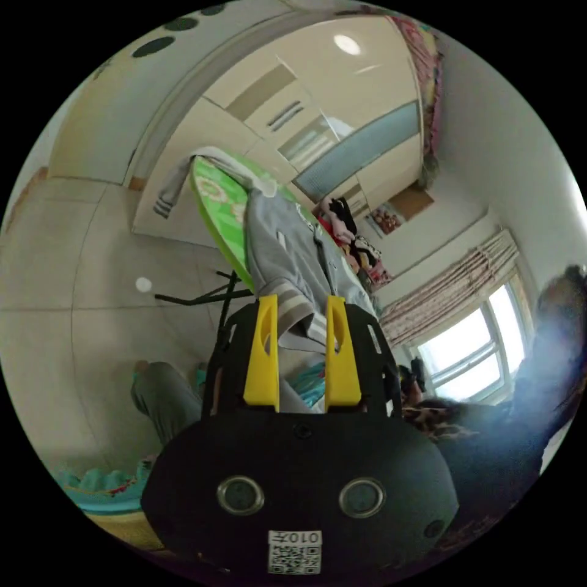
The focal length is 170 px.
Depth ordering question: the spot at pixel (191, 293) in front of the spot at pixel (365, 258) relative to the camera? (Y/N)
Y
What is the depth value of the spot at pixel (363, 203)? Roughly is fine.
approx. 2.1 m
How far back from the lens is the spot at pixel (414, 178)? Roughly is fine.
approx. 1.9 m
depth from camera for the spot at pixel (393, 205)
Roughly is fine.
approx. 2.3 m
